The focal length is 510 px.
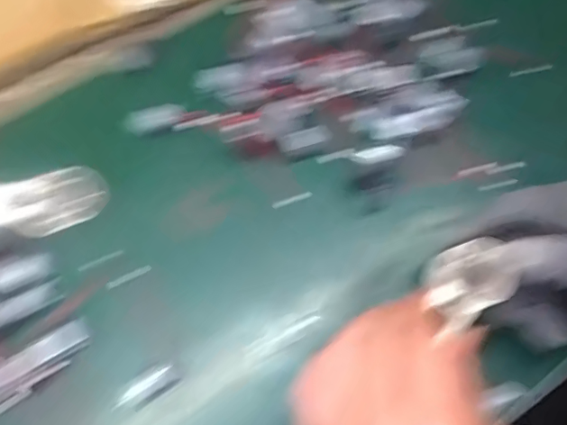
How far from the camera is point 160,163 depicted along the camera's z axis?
383 millimetres

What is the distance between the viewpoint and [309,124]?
38.8cm

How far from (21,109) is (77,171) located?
9.8 cm

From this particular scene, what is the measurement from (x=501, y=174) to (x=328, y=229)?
13.2 centimetres

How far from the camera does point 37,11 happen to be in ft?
1.325

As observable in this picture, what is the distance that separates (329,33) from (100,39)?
19.1 cm

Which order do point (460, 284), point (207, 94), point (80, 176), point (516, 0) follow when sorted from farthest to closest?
1. point (516, 0)
2. point (207, 94)
3. point (80, 176)
4. point (460, 284)

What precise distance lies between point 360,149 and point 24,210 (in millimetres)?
248

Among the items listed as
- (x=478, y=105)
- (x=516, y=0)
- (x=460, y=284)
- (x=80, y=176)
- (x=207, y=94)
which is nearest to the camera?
(x=460, y=284)

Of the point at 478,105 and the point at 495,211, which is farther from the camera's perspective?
the point at 478,105

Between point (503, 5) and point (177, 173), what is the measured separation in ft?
1.959

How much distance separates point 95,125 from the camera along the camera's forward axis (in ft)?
1.421

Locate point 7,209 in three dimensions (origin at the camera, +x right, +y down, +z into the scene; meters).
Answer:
(-0.193, -0.002, 0.347)

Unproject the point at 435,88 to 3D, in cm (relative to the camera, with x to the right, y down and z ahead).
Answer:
(12.2, -9.9, 41.2)

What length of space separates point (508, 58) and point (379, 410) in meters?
0.328

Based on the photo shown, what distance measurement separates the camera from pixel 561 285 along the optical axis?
0.292m

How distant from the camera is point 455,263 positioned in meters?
0.314

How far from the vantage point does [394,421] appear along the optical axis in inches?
9.01

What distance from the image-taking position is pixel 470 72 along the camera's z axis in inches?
16.58

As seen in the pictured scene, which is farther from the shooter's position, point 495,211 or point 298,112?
point 298,112

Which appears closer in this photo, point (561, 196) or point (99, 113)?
point (561, 196)

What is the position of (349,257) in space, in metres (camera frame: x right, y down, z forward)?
(0.049, 0.033, 0.377)

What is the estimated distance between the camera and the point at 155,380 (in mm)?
325
